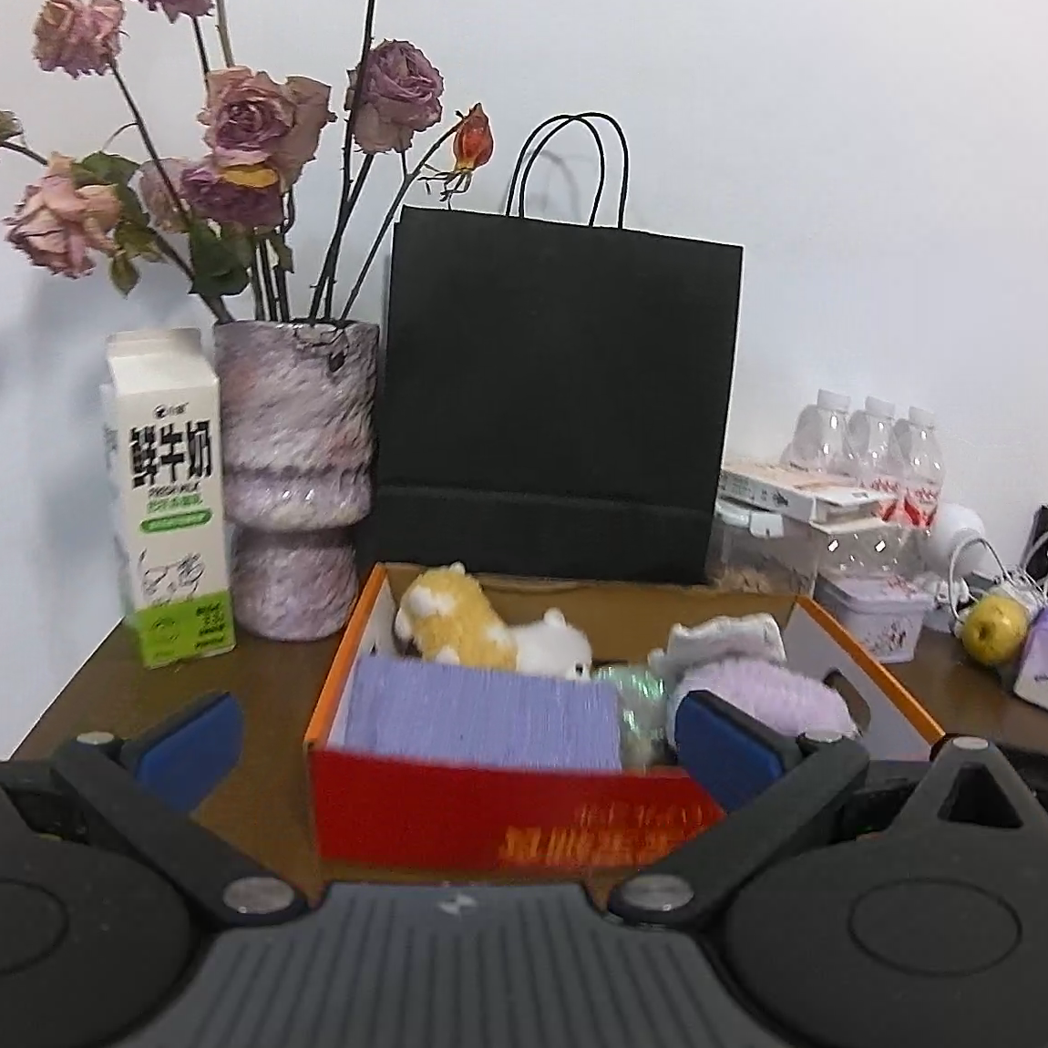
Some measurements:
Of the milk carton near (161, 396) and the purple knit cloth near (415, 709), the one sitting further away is the milk carton.
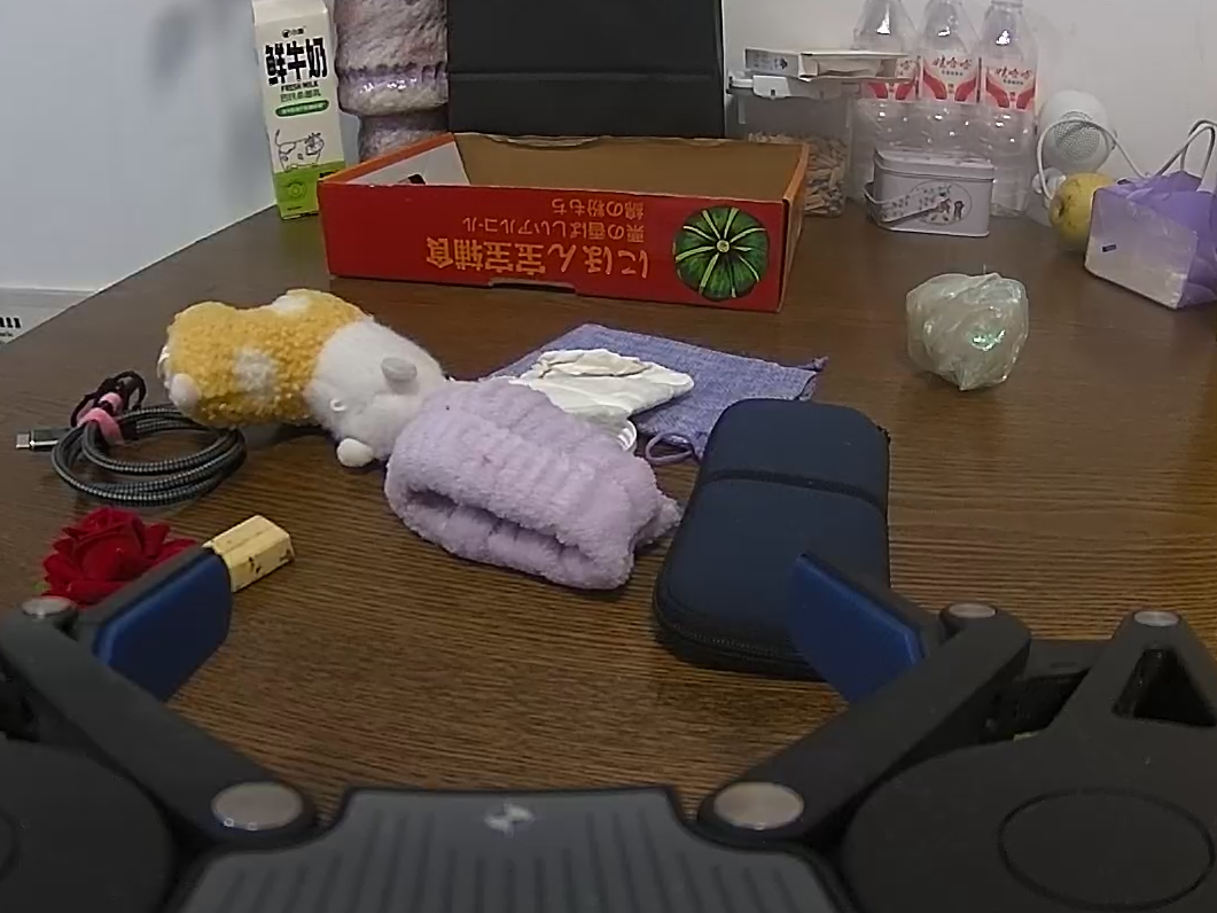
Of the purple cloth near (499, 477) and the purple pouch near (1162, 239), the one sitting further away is the purple pouch.
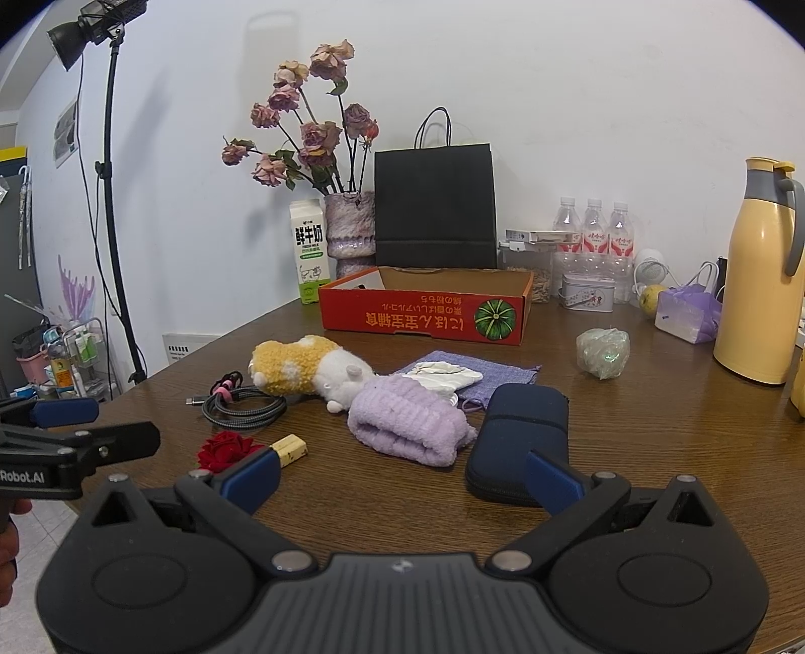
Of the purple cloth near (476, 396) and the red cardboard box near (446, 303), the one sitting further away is the red cardboard box.
